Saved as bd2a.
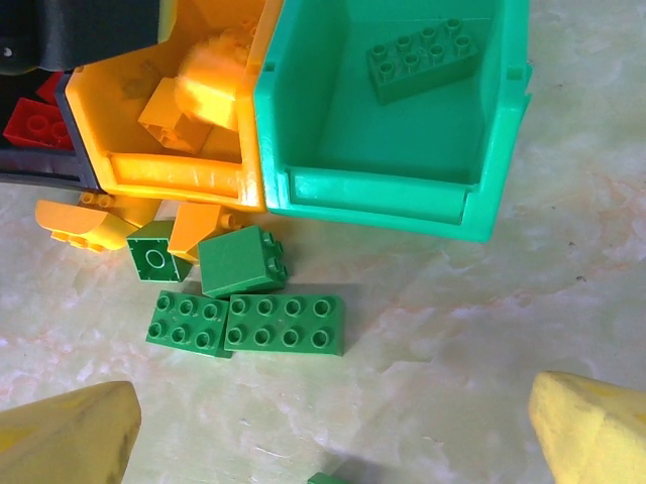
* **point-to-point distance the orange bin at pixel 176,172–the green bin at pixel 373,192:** 12.1 cm
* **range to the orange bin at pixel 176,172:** 23.6 cm
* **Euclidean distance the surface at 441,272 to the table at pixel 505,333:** 4.5 cm
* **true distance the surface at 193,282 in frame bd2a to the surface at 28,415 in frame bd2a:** 18.6 cm
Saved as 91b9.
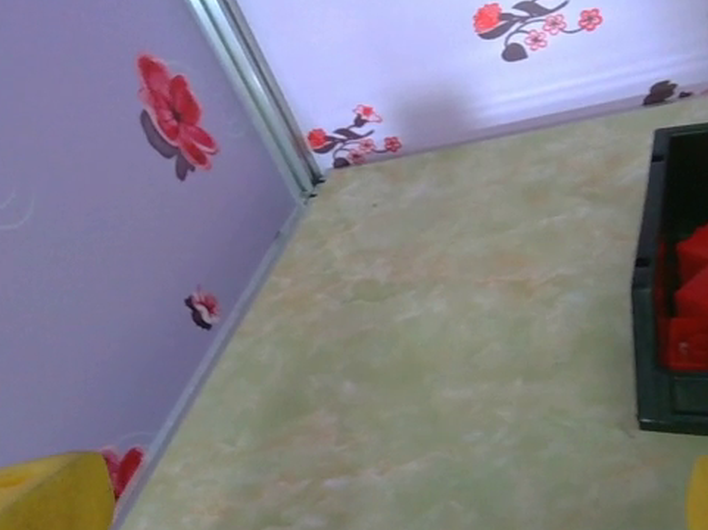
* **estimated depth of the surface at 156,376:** 51.4 cm
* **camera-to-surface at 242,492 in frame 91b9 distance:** 36.2 cm
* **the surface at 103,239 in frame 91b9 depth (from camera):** 48.2 cm
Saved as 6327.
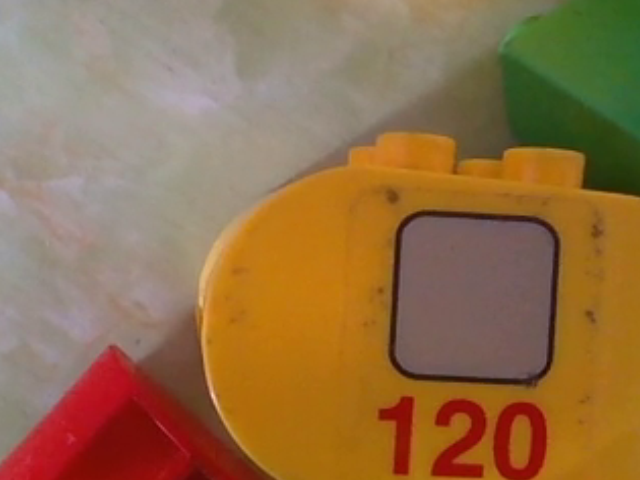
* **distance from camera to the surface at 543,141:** 12.0 cm
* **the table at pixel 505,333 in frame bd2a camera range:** 20.4 cm
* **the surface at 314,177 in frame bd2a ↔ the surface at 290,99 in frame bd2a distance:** 4.4 cm
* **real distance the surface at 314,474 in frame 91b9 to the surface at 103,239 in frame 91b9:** 26.8 cm
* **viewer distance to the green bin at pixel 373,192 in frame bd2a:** 20.1 cm
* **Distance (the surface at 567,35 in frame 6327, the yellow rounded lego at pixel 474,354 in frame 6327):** 5.1 cm
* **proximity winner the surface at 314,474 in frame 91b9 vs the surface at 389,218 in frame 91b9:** the surface at 314,474 in frame 91b9
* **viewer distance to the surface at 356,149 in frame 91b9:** 68.9 cm
